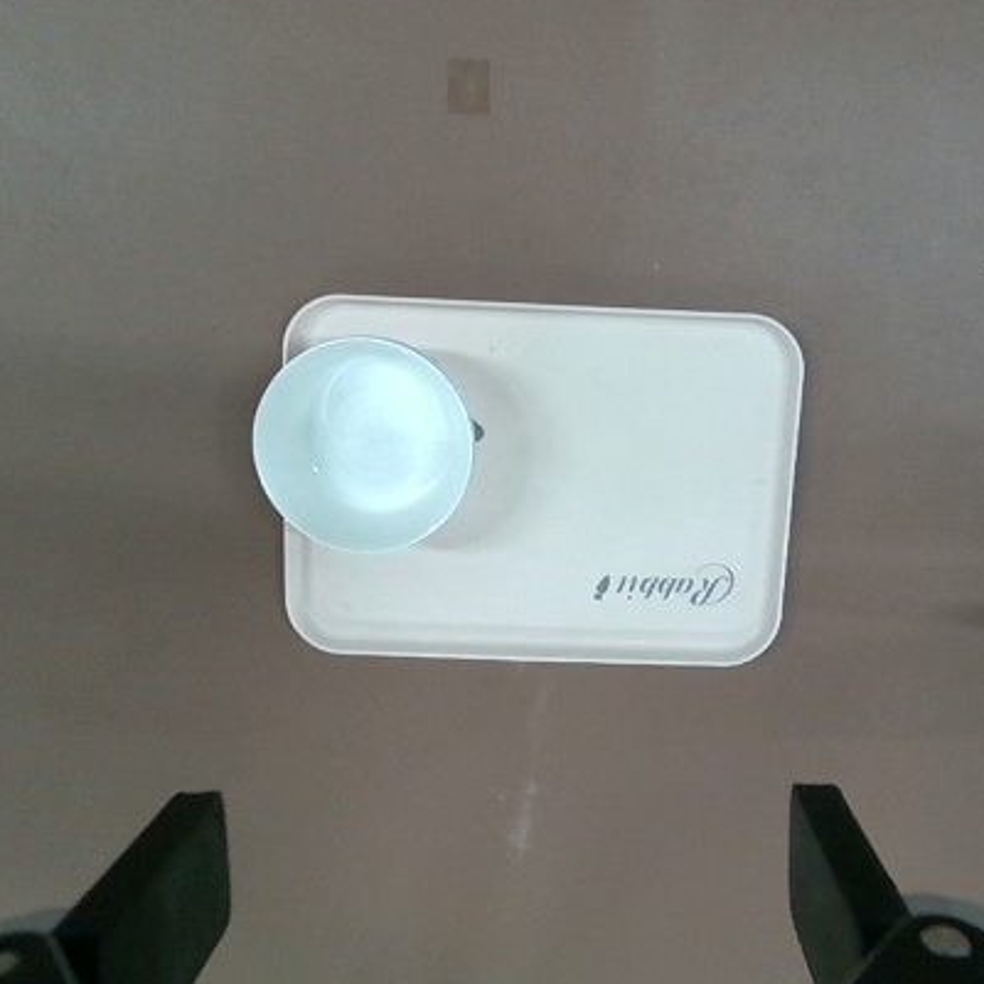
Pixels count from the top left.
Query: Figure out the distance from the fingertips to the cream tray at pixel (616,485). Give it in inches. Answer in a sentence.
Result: From the end effector fingertips to the cream tray at pixel (616,485) it is 16.6in.
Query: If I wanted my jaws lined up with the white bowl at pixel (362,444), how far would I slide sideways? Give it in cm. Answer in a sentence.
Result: The off-center distance of the white bowl at pixel (362,444) from the gripper centerline is 11.3cm to the left.
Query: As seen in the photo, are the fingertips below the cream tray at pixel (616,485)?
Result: Yes.
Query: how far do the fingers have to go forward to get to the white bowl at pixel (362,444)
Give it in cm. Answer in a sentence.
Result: Only counting the approach direction, the white bowl at pixel (362,444) is forward of the fingertip plane by 39.6cm.
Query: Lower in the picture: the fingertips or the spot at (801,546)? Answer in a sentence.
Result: The fingertips are lower in the picture.
